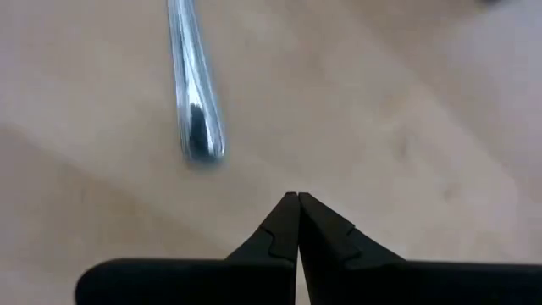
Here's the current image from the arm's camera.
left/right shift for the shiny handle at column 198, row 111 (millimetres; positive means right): -46
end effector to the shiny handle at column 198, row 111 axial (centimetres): 3.4
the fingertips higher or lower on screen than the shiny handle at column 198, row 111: lower
